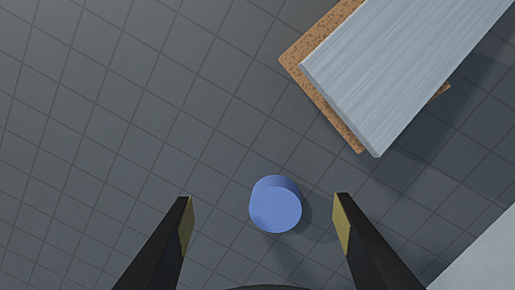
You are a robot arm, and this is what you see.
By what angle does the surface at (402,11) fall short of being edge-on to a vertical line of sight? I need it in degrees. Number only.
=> 62
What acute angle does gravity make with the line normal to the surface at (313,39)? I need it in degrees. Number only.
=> 0
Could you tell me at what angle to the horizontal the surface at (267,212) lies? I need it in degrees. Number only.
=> 0
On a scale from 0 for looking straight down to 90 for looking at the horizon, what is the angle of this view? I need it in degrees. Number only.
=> 19
